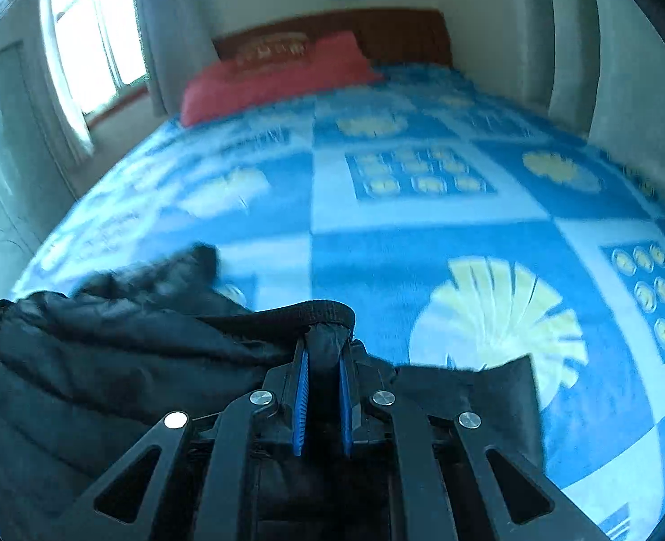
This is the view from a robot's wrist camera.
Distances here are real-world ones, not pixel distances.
Measured point to point, the spot at pixel <155, 203> and the spot at pixel <209, 297> are 0.305 m apart.
The spot at pixel <209, 297> is at a depth of 0.206 m.
From the lens, the spot at pixel <155, 203> is about 0.391 m away.
